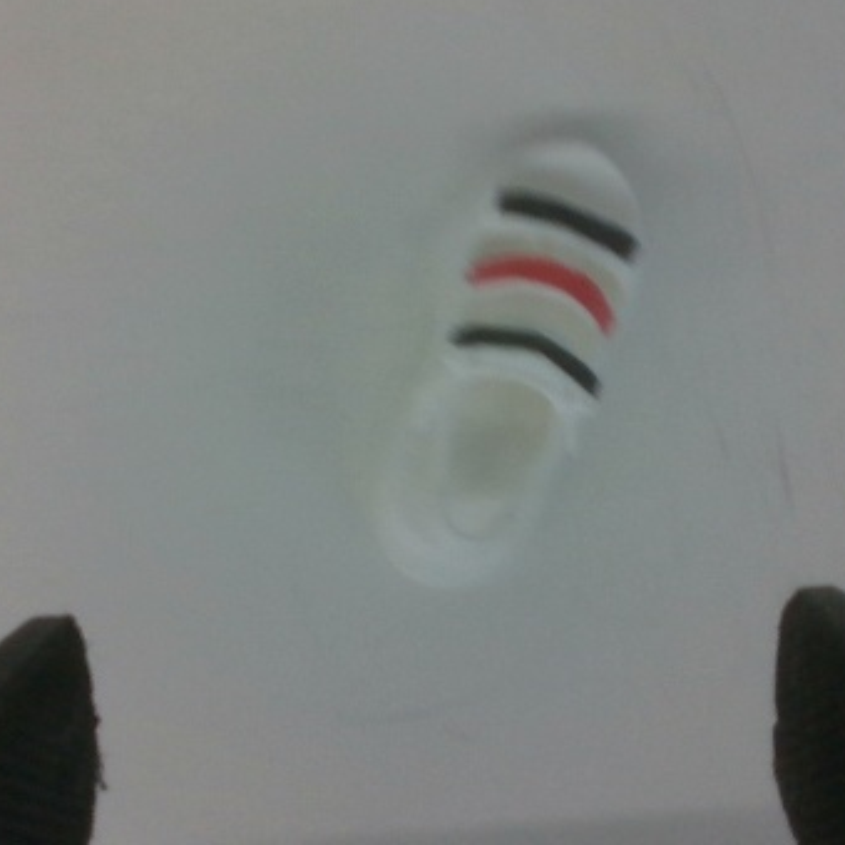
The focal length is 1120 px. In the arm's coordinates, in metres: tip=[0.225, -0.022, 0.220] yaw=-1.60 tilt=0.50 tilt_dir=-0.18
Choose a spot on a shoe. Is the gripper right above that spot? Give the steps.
Shoe: at (508, 359)
Spot straight below the gripper: (375, 582)
Offset right in the image ≈ 0.038 m
Offset up in the image ≈ 0.060 m
Image right, in the arm's axes = (cos(yaw), sin(yaw)) = (cos(-1.60), sin(-1.60)) = (-0.029, -1.000)
Image up, in the arm's axes = (-sin(yaw), cos(yaw)) = (1.000, -0.029)
Move = offset right · image right + offset up · image up = 0.038 · (-0.029, -1.000) + 0.060 · (1.000, -0.029) = (0.059, -0.040) m
Goal = tip + move = (0.225, -0.022) + (0.059, -0.040) = (0.284, -0.062) m
Length of the move = √(0.059² + (-0.040)²) = 0.071 m
Lined up (within 0.02 m)? 0.071 ≥ 0.02, so no
